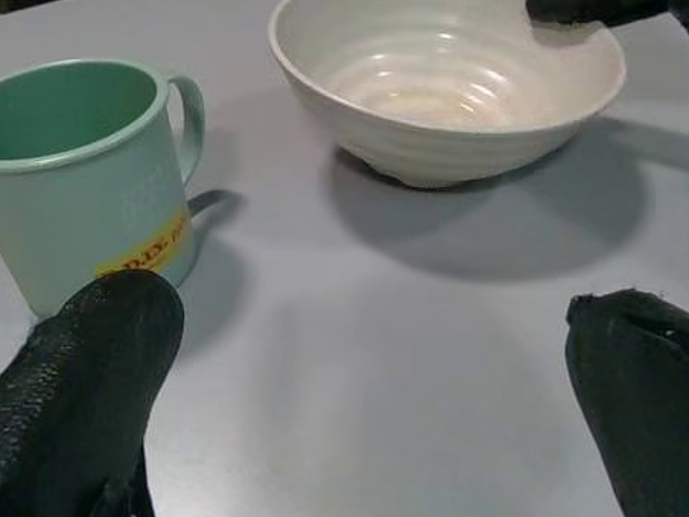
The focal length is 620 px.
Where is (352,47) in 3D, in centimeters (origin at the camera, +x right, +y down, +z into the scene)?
(0.4, -11.7, 34.2)

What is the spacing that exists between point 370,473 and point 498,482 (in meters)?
0.040

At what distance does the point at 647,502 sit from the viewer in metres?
0.081

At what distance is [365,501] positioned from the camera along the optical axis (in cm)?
19.2

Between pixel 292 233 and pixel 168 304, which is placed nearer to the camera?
pixel 168 304

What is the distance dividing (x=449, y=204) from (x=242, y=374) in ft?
0.433

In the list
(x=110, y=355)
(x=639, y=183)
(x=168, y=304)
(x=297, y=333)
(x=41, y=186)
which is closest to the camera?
(x=110, y=355)

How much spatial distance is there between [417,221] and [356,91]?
9.4 cm

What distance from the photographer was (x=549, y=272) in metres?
0.264

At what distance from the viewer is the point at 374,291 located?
25.8cm

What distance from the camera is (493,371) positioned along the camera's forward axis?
22.6cm

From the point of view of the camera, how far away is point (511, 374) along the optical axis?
225 millimetres

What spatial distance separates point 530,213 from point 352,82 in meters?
0.123

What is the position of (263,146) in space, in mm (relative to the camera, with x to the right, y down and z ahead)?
(-44, -61, 338)

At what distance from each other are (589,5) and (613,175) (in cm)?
8.2

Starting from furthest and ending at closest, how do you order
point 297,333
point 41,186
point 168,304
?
point 297,333, point 41,186, point 168,304

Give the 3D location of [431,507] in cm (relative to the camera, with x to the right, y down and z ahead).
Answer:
(2.6, 7.6, 18.9)

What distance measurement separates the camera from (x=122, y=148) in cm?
19.6

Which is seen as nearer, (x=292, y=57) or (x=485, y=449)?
(x=485, y=449)

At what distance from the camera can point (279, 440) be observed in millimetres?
208

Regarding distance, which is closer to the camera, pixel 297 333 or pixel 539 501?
pixel 539 501

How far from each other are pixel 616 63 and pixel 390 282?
140 mm

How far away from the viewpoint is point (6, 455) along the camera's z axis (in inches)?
2.24
